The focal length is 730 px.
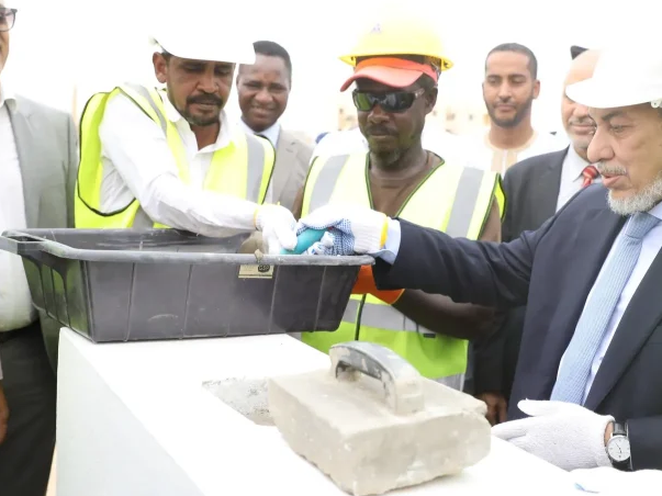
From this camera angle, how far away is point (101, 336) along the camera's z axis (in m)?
1.38

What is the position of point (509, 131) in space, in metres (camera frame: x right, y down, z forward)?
(0.91, -0.59, 3.71)

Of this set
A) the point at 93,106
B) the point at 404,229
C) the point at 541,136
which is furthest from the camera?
the point at 541,136

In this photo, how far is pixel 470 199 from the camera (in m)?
2.14

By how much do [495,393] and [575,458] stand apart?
3.38ft

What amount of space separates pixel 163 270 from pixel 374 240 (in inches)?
22.0

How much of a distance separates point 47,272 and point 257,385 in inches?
23.6

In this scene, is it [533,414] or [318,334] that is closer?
[533,414]

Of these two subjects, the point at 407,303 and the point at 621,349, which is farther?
the point at 407,303

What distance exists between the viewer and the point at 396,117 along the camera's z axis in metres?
2.18

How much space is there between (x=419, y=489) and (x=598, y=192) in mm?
1191

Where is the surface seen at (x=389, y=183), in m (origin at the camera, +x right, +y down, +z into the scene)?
(0.18, -0.19, 2.23)

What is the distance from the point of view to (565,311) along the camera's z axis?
1610 millimetres

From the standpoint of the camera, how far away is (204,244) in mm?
1988

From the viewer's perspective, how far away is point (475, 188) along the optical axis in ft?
7.07

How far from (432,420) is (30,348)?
5.80ft

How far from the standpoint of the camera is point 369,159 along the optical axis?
2.29 metres

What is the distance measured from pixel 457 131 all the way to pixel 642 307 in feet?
13.9

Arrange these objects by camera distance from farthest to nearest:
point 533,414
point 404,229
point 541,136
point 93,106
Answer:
point 541,136 → point 93,106 → point 404,229 → point 533,414

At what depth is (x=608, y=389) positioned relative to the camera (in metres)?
1.42

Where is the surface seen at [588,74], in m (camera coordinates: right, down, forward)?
(1.05, -0.71, 2.96)

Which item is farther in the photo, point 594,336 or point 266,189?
point 266,189

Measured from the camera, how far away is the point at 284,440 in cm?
92
